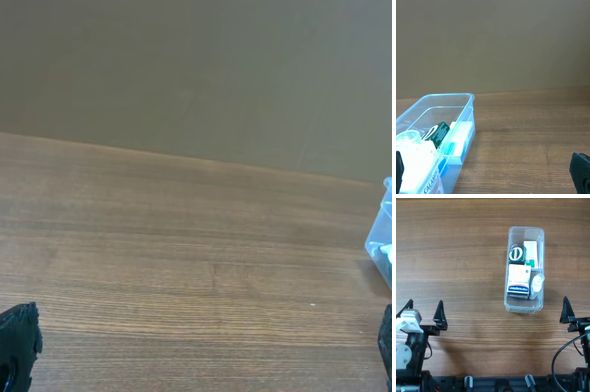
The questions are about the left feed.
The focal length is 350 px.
far object the point at (151, 88) vs the container at pixel (383, 231): The point at (151, 88)
distance camera to the point at (136, 312): 12.4 in
the point at (83, 89) vs the point at (193, 349) depth delta: 10.7 in
